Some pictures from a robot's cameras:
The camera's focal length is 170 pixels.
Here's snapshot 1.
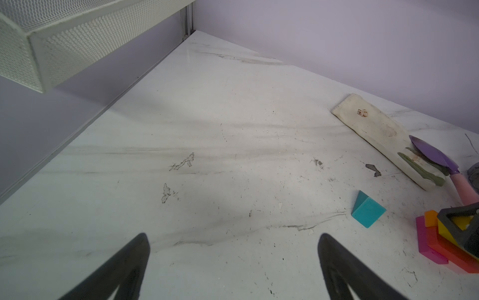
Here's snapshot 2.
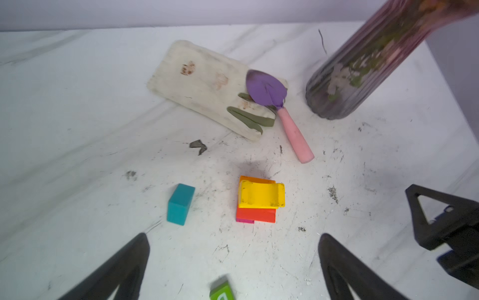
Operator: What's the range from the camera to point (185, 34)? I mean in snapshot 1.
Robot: 21.6 inches
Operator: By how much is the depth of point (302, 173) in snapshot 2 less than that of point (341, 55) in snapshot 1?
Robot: 6.6 inches
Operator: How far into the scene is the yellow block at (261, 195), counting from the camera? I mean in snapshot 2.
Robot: 9.0 inches
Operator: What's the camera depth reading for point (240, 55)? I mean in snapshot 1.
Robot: 19.4 inches
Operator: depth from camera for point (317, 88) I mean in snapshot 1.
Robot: 18.4 inches
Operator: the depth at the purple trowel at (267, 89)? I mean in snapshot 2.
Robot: 12.7 inches
